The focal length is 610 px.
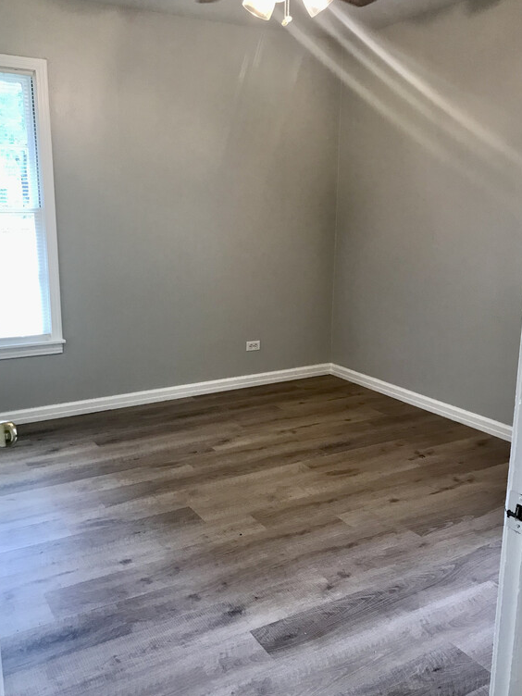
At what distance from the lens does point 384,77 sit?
4.50 m

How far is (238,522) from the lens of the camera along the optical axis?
2.79 m

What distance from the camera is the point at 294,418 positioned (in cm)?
421

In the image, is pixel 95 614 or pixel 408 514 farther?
pixel 408 514

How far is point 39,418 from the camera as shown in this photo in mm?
4125

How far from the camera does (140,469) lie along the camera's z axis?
11.0 ft

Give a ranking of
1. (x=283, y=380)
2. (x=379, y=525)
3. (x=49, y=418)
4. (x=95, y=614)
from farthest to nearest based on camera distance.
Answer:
(x=283, y=380) → (x=49, y=418) → (x=379, y=525) → (x=95, y=614)

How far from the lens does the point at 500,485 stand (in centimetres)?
318

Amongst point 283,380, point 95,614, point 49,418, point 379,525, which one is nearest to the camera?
point 95,614

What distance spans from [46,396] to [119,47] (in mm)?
2381

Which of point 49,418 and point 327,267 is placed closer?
point 49,418

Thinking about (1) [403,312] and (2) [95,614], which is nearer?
(2) [95,614]

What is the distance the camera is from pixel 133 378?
4.46 meters

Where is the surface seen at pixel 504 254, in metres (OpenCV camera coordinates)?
(1.50, -0.57, 3.75)

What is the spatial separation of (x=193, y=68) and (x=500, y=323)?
2.72 metres

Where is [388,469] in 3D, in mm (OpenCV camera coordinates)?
(710, 679, 3389)

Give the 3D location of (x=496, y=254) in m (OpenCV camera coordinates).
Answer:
(1.47, -0.58, 3.80)

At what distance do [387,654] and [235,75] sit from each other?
3926 mm

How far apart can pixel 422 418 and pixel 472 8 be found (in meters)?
2.64

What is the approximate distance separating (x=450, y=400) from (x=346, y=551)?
1.99 m

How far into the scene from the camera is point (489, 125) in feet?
12.3

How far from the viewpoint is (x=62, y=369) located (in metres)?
4.18

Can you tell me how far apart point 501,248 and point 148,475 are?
252cm
